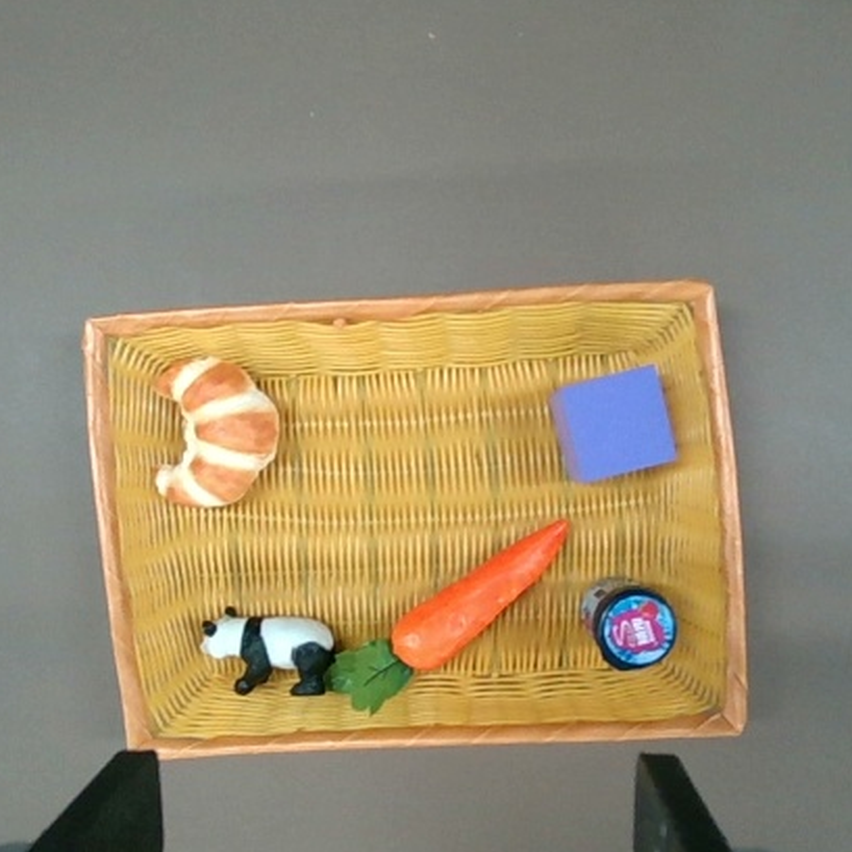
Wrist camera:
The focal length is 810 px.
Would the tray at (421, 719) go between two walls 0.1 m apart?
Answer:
No.
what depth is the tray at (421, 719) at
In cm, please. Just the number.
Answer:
52.0
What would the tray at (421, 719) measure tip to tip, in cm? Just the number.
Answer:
39.9
